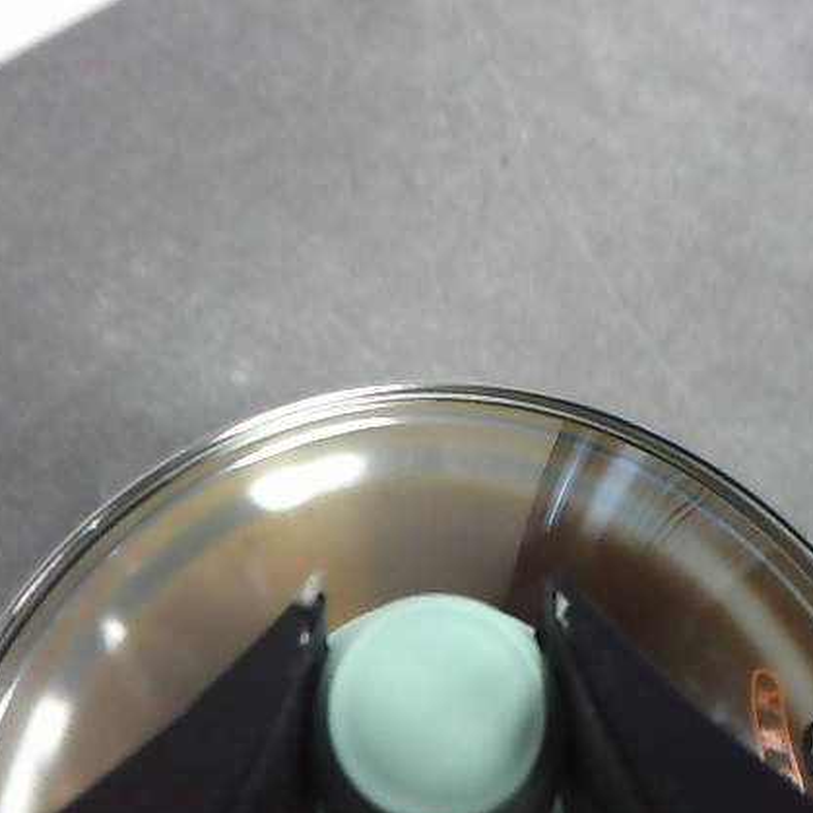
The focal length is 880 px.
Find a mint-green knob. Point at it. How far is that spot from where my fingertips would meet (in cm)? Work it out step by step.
Where the fingertips would meet: pixel (442, 614), depth ≈ 12.3 cm
Mint-green knob: pixel (435, 695), depth ≈ 9.8 cm
Forward = object depth − fingertip depth = 9.8 − 12.3 = -2.5 cm
Right of the fingertips ≈ -0.1 cm
Down from the fingertips ≈ 0.3 cm
Straight-line distance = √(forward² + right² + down²) = √((-2.5)² + (-0.1)² + 0.3²) = 2.5 cm
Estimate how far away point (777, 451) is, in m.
0.355
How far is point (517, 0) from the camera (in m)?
0.560
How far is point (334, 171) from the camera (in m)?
0.459
